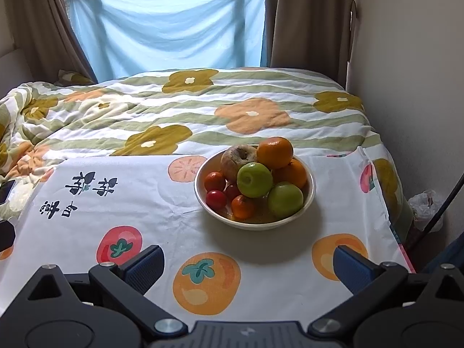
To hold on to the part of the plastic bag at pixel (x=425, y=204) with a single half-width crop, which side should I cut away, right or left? left
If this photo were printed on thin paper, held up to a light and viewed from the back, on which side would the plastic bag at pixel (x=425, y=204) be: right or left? left
